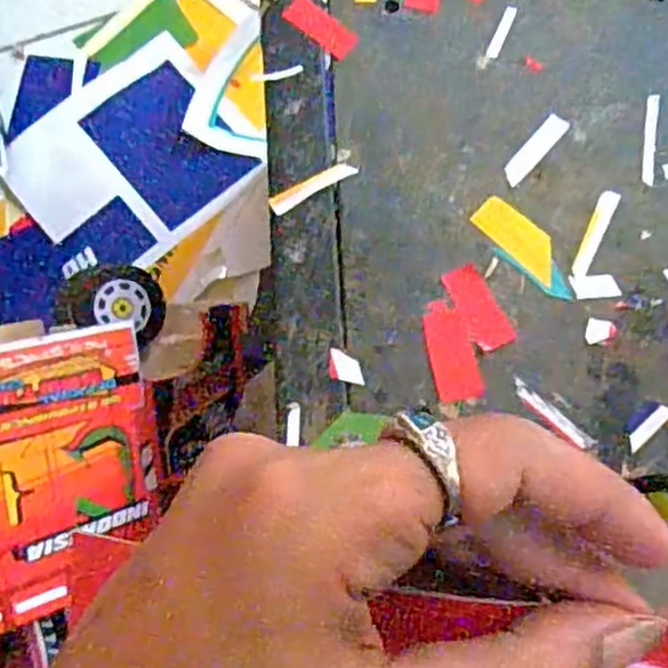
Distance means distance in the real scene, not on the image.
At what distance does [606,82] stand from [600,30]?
0.100 feet

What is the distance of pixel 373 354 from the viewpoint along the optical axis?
353 mm

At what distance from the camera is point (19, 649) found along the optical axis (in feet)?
1.24

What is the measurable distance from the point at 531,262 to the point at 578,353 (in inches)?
1.89

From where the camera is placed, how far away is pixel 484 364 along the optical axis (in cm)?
35.0

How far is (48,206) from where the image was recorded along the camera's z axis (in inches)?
22.85

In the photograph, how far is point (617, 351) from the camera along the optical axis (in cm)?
35.1

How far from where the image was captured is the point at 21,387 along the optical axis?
37.4 centimetres

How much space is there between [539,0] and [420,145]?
0.338 ft

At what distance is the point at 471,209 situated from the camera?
0.37m

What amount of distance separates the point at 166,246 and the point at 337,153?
24.1 cm

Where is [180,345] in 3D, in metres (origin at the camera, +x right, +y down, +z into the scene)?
(-0.096, 0.007, 0.487)

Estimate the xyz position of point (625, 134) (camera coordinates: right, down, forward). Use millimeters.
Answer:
(144, -99, 376)

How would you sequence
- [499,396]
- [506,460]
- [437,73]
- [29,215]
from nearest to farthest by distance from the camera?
[506,460]
[499,396]
[437,73]
[29,215]

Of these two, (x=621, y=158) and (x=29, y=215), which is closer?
(x=621, y=158)

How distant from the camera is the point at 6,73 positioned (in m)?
0.60

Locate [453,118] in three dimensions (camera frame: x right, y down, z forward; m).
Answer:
(0.060, -0.107, 0.382)

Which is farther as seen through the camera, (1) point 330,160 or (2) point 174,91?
(2) point 174,91

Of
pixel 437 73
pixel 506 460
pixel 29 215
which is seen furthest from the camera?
pixel 29 215

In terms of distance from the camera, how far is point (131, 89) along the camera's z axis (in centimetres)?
60.4

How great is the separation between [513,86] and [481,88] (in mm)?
16

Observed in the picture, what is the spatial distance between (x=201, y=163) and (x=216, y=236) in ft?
0.19
